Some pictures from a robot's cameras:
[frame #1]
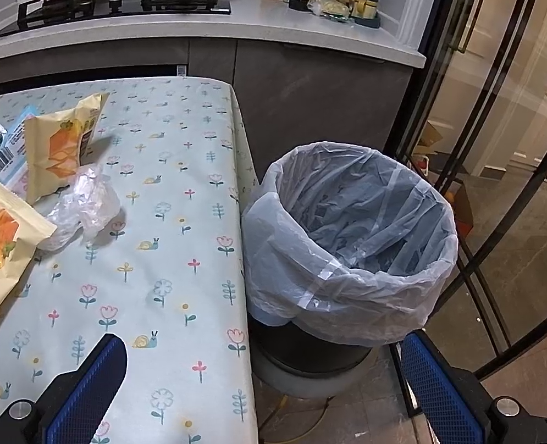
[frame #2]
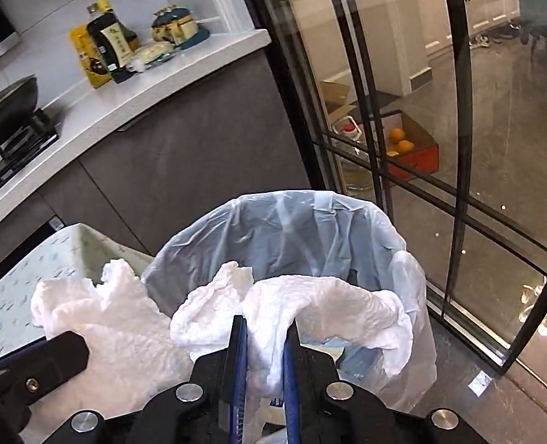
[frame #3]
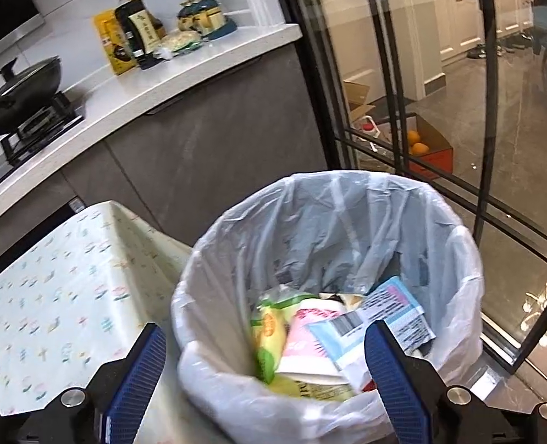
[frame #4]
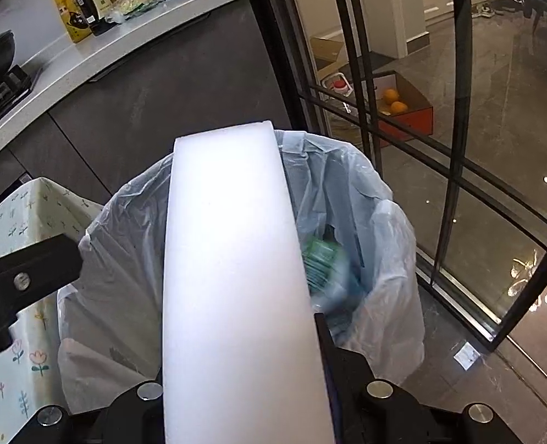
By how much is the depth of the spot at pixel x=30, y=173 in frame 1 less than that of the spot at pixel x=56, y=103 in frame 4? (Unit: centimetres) 27.6 cm
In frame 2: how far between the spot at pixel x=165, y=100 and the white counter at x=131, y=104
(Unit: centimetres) 8.0 cm
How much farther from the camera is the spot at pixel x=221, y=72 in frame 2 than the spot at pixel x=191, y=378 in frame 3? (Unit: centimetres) 52.1 cm
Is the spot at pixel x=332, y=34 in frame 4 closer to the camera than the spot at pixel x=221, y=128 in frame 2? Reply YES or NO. YES
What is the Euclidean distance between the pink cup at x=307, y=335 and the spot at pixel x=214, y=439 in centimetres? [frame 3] 14.8 cm
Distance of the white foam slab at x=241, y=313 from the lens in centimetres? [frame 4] 7.9 cm
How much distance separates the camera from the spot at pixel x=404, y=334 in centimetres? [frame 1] 40.0 cm
